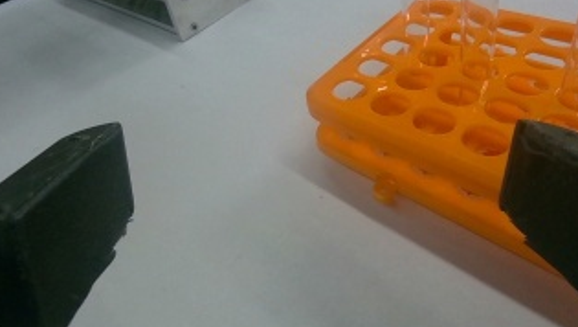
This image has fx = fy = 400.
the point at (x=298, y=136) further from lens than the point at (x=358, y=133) Yes.
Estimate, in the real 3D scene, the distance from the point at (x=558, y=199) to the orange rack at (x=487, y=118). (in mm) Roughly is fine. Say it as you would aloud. One hundred five millimetres.
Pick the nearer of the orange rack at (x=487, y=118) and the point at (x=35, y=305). The point at (x=35, y=305).
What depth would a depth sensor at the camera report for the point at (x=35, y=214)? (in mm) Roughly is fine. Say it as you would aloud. Sixty-one millimetres.
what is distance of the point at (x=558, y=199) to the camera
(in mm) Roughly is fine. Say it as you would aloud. Seventy-five millimetres.
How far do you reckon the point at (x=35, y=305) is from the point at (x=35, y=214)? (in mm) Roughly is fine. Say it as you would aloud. Fourteen millimetres.
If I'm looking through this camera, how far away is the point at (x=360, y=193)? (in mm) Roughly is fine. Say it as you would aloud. Two hundred sixteen millimetres.
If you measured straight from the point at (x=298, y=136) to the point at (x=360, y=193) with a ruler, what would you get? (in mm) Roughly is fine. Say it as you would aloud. Fifty-nine millimetres.
